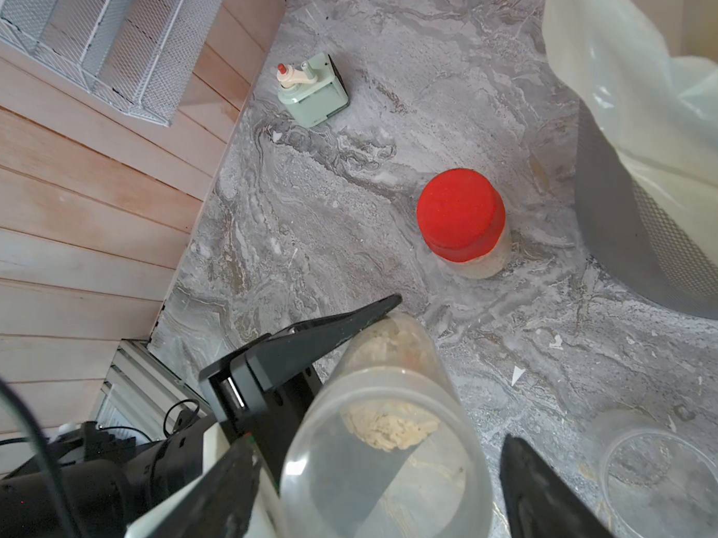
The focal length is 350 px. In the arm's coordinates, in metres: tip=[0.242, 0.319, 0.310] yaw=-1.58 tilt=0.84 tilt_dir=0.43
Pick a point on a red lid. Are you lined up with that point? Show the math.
Red lid: at (462, 219)
Going straight down, the gripper lands at: (508, 394)
Error right in the image ≈ -0.009 m
Error up in the image ≈ 0.129 m
Image right, in the arm's axes = (cos(yaw), sin(yaw)) = (cos(-1.58), sin(-1.58)) = (-0.009, -1.000)
Image up, in the arm's axes = (-sin(yaw), cos(yaw)) = (1.000, -0.009)
Move = error right × image right + error up × image up = -0.009 × (-0.009, -1.000) + 0.129 × (1.000, -0.009) = (0.129, 0.008) m
Target = tip + move = (0.242, 0.319) + (0.129, 0.008) = (0.371, 0.327) m
Length of the move = √(0.129² + 0.008²) = 0.129 m
Lined up (within 0.02 m)? 0.129 ≥ 0.02, so no
